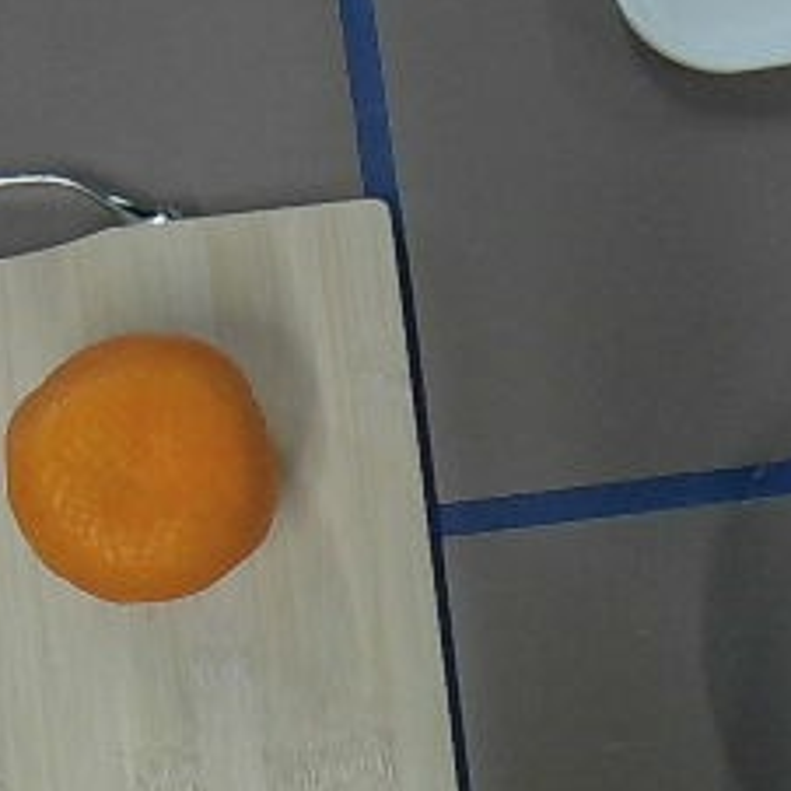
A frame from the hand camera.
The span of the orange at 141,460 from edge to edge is 68 millimeters.
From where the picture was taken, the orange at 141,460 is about 410 millimeters away.
